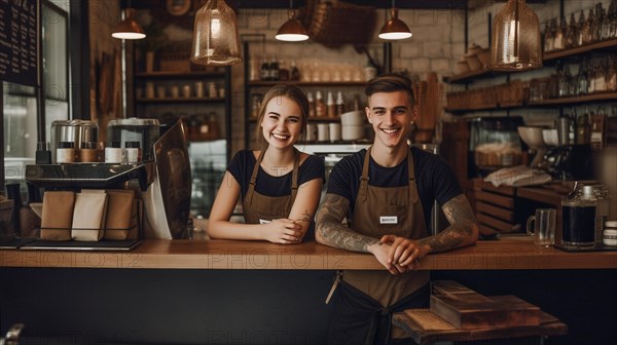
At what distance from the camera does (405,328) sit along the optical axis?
5.79ft

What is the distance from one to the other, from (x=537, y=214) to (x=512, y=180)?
2.92 metres

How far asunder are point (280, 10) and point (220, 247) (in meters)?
5.68

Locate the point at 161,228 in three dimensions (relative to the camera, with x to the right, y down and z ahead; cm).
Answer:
(-59, 23, 262)

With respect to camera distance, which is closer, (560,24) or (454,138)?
(560,24)

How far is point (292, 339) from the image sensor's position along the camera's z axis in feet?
8.19

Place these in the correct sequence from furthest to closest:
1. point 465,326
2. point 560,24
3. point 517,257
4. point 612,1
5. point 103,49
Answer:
point 103,49 > point 560,24 > point 612,1 > point 517,257 > point 465,326

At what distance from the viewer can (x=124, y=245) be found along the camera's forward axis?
232 cm

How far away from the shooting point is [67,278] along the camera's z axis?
8.29ft

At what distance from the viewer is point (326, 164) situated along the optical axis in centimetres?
500

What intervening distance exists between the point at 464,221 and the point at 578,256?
15.8 inches

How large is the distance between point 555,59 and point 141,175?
3.72 m

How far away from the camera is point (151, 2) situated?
24.5 feet

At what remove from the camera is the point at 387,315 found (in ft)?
7.46

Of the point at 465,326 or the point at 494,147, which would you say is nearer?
the point at 465,326

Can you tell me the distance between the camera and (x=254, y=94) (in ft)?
23.5

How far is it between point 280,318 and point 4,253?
3.35ft

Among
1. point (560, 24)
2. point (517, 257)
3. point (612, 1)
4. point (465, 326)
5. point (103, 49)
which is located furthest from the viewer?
point (103, 49)

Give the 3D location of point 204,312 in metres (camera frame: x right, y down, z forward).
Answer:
(-0.40, 0.54, 2.50)

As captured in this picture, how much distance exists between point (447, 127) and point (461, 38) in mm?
1461

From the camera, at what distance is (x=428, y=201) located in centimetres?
251

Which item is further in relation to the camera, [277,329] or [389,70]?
[389,70]

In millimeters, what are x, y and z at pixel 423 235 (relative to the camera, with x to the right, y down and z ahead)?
(435, 240, 2475)
